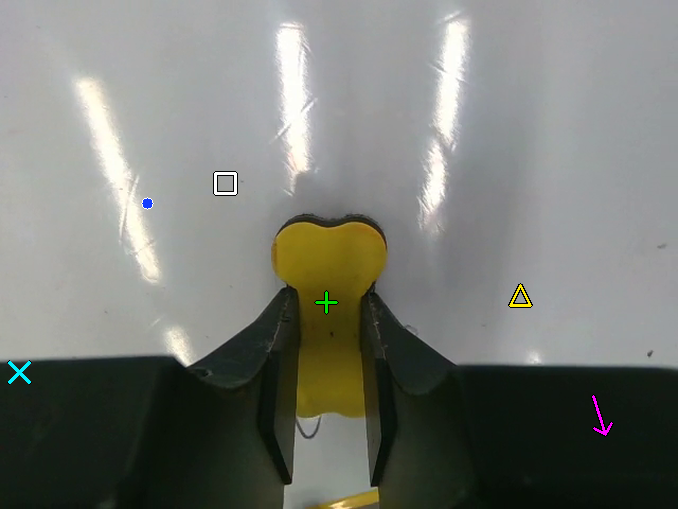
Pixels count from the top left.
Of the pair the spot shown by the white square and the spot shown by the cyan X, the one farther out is the spot shown by the white square.
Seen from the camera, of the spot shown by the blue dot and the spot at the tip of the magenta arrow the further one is the spot shown by the blue dot.
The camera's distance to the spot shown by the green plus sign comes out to 14cm.
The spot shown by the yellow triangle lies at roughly 14cm from the camera.
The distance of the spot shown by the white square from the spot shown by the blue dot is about 3cm.
